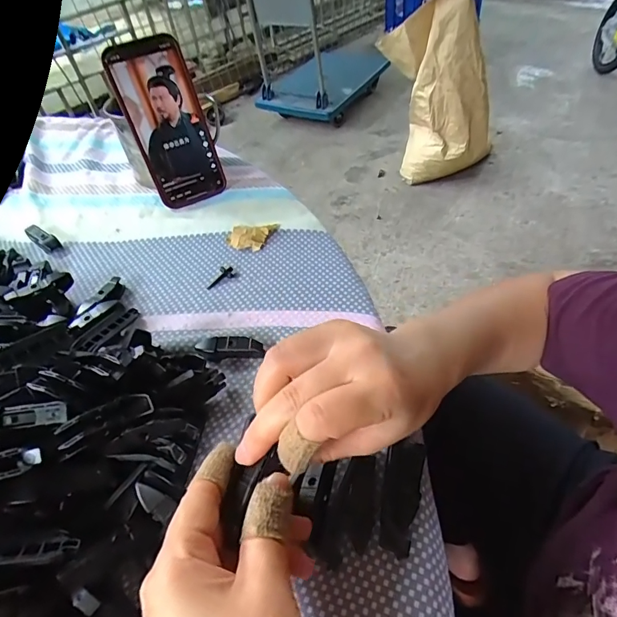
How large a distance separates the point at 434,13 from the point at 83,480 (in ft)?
5.70

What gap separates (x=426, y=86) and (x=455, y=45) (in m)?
0.17

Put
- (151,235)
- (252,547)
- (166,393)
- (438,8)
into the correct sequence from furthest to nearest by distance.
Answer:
(438,8) > (151,235) > (166,393) > (252,547)

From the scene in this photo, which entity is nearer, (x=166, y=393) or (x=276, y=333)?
(x=166, y=393)

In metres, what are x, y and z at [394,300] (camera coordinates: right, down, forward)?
(0.292, -0.026, 1.418)

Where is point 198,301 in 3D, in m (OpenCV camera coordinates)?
(-0.099, -0.006, 0.375)

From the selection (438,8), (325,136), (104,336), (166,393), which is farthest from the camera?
(325,136)

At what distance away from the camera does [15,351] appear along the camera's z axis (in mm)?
294

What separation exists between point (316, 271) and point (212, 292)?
0.10 m

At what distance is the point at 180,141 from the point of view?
0.46m

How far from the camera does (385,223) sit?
1698 millimetres

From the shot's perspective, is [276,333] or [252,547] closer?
[252,547]

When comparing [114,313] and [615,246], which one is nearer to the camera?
[114,313]

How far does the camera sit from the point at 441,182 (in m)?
1.84

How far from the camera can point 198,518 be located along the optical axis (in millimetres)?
184

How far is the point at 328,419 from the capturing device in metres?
0.18

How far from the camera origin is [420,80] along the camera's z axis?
65.43 inches

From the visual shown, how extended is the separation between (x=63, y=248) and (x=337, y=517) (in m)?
0.39

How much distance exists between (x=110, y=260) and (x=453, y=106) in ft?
5.25

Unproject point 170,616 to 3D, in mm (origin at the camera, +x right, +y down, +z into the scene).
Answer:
(-51, 113, 152)

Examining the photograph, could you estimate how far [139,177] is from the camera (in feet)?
1.69

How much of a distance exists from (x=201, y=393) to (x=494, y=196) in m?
1.78

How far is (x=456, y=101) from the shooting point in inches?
63.48
